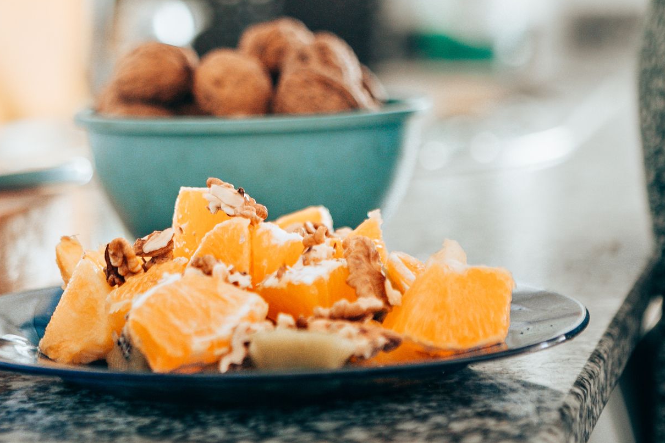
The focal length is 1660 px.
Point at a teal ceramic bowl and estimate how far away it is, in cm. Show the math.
Pixel: (258, 161)
Opposite edges: (97, 165), (412, 154)
Apparent size = √((412 - 97)² + (165 - 154)²) = 315 px
Physical size ≈ 14.9 cm
Depth = focal length · physical size / apparent size = 1660 · 14.9 / 315 = 78.5 cm
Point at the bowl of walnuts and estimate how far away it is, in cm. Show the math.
Pixel: (251, 126)
Opposite edges: (83, 126), (416, 126)
Apparent size = 416 - 83 = 333 px
Physical size ≈ 16.1 cm
Depth = focal length · physical size / apparent size = 1660 · 16.1 / 333 = 80.3 cm
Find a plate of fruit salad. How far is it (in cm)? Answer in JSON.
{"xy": [258, 309], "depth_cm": 59.7}
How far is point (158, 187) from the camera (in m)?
0.790
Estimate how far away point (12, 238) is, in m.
0.781
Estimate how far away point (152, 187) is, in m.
0.792
